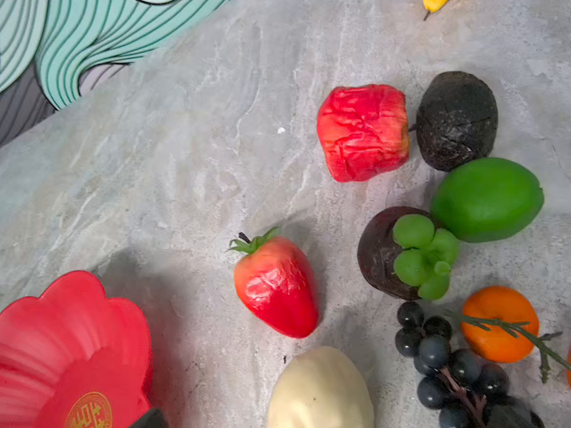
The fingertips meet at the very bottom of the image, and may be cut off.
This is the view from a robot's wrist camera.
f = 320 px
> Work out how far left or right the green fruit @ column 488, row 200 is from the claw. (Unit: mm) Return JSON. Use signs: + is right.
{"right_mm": 101}
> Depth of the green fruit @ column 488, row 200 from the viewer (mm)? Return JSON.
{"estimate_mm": 198}
